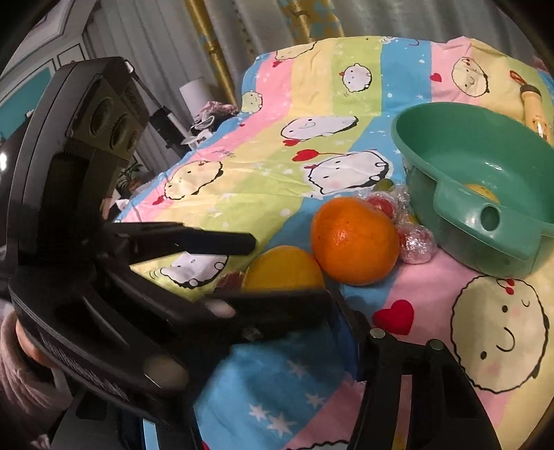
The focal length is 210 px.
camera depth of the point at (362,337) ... 7.3 cm
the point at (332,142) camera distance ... 32.0 cm
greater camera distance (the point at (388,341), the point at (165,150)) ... the point at (165,150)
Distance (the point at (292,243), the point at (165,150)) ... 189.8 cm
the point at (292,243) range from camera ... 19.2 cm
